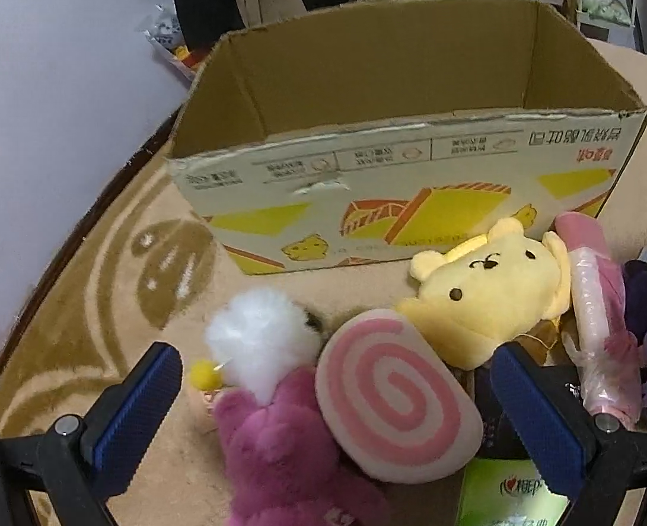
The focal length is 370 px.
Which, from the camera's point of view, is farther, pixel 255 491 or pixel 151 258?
pixel 151 258

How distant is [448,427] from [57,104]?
1119mm

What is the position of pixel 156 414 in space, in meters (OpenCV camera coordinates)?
(-0.046, 0.042, 0.087)

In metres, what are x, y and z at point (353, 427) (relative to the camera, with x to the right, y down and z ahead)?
(0.011, 0.064, 0.131)

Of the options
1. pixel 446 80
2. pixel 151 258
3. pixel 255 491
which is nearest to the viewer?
pixel 255 491

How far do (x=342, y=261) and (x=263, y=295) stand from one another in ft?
0.215

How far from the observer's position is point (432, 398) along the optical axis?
13.1cm

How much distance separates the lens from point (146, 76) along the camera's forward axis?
3.201 ft

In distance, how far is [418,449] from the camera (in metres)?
0.120

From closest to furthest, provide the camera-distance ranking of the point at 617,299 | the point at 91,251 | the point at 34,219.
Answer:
the point at 617,299 < the point at 91,251 < the point at 34,219

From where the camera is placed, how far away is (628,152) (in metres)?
0.138

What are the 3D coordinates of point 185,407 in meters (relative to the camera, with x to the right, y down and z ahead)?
(-0.083, 0.088, 0.197)

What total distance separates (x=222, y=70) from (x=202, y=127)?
64mm

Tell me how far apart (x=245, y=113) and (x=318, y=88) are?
0.061 m

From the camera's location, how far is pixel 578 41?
6.10 inches

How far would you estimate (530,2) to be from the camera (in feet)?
0.603

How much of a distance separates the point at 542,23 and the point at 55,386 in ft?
1.575

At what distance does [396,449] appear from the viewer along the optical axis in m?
0.122

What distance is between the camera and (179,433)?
0.616ft

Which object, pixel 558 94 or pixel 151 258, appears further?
pixel 151 258

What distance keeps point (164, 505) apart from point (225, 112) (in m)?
0.251

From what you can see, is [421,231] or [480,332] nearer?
[480,332]

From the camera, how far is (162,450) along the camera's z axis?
0.597 ft
